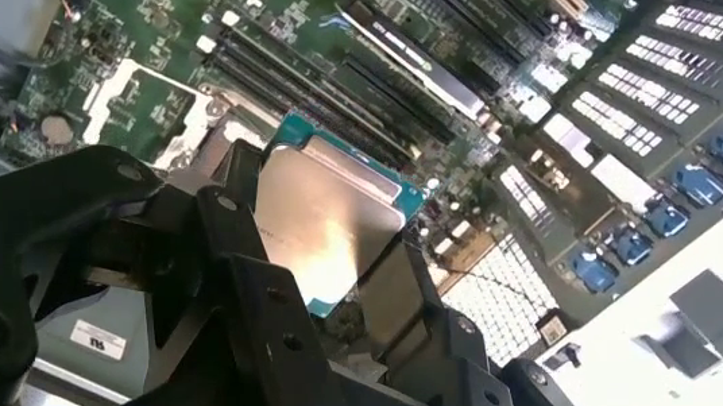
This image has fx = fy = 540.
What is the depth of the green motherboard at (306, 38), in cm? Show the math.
Physical size ≈ 33.9 cm
Opposite edges: (47, 38), (604, 38)
Apparent size = 604 - 47 = 557 px
Distance from the camera = focal length · physical size / apparent size = 540 · 33.9 / 557 = 32.9 cm
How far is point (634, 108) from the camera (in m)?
0.285
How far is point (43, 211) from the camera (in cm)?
8.4
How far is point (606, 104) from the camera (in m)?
0.305
